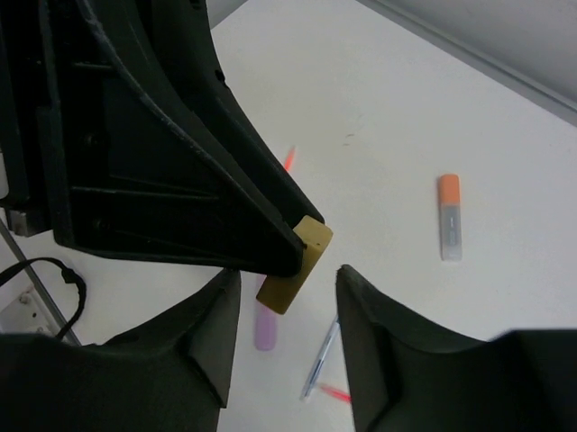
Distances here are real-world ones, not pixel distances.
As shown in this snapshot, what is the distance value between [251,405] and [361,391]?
375 millimetres

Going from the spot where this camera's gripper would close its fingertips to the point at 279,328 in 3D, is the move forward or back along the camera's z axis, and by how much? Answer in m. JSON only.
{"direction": "forward", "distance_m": 0.303}

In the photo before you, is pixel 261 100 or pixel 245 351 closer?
pixel 245 351

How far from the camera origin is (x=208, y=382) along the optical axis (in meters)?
0.088

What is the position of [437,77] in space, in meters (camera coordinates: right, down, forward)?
(0.224, -0.224, 0.551)

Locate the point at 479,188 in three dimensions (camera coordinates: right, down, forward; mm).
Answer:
(251, -44, 481)

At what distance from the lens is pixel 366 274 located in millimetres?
461

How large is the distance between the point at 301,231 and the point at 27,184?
0.312 ft

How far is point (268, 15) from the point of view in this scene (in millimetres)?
646

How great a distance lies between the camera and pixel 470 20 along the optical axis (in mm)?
545

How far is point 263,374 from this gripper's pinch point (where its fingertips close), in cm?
33.4

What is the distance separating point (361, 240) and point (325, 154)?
143mm

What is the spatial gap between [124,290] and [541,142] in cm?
62.1

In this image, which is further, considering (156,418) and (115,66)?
(115,66)

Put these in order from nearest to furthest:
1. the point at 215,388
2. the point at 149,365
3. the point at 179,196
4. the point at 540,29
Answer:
the point at 149,365
the point at 215,388
the point at 179,196
the point at 540,29

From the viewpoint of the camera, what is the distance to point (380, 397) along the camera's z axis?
0.080 m

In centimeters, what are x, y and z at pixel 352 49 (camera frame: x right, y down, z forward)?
(9.7, -28.9, 59.3)

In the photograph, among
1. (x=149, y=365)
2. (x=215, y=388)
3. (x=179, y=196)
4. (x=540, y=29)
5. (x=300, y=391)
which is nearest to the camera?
(x=149, y=365)

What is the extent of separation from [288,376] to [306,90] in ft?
1.405

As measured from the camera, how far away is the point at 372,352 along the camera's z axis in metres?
0.087

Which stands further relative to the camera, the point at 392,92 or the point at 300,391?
the point at 392,92

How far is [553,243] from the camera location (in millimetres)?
443

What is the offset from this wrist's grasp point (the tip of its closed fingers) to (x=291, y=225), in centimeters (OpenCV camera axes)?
(0.1, -2.0, -0.5)

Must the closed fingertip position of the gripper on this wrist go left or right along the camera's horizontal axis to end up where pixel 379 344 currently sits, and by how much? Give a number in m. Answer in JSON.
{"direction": "right", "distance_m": 0.022}

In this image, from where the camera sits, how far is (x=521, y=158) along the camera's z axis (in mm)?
488

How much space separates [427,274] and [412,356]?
420mm

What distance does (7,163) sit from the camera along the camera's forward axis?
0.118 meters
